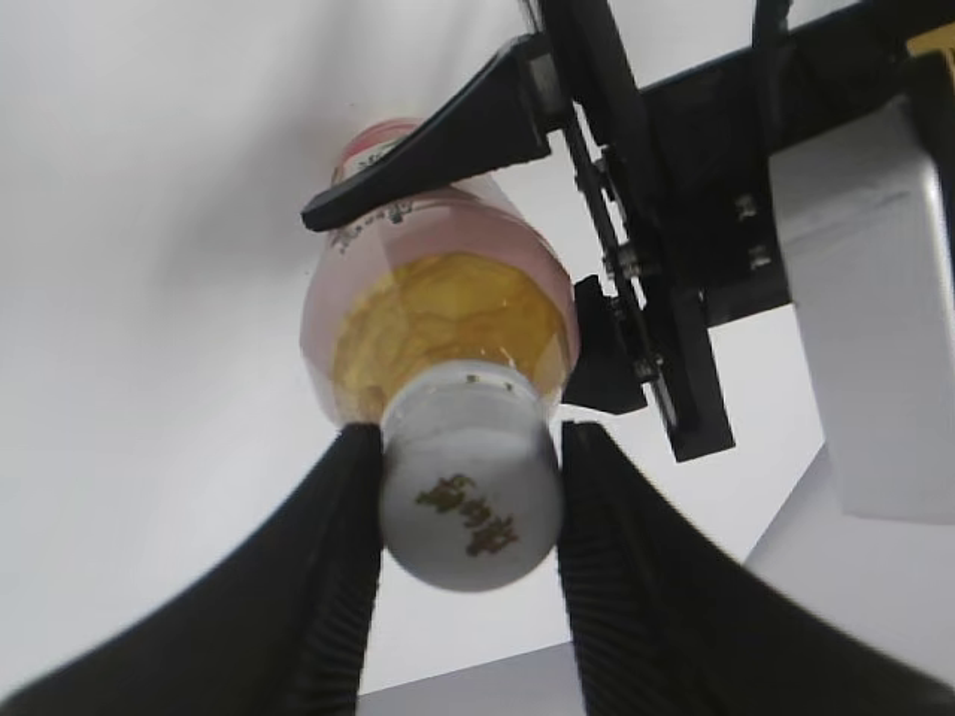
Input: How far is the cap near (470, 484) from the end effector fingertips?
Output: around 0.015 m
